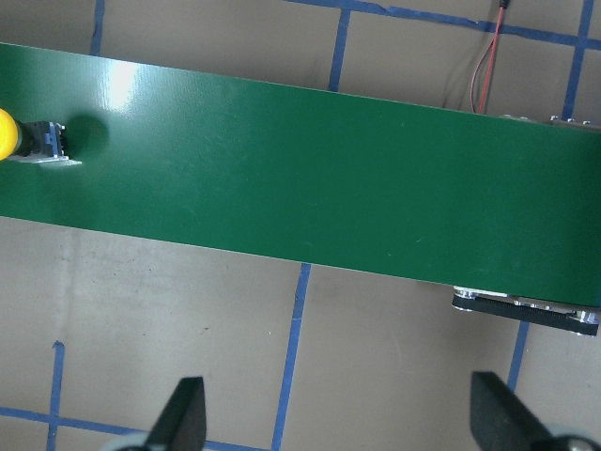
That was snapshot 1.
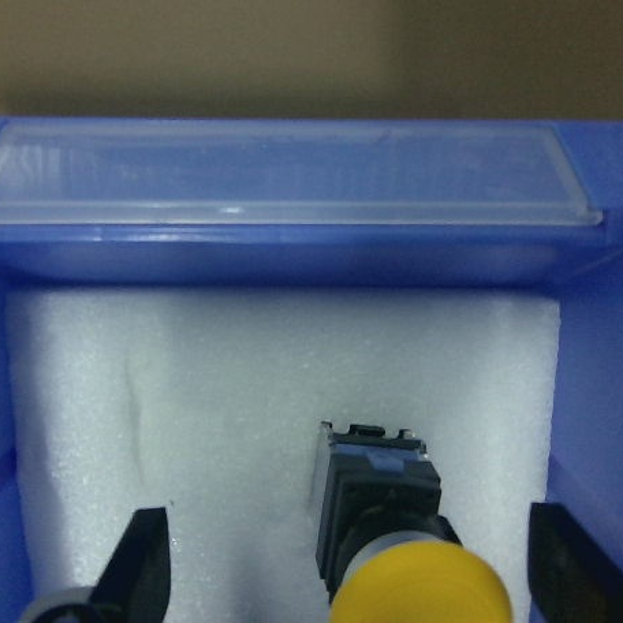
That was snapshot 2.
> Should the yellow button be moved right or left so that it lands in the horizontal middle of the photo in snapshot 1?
Right.
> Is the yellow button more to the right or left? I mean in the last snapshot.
Right.
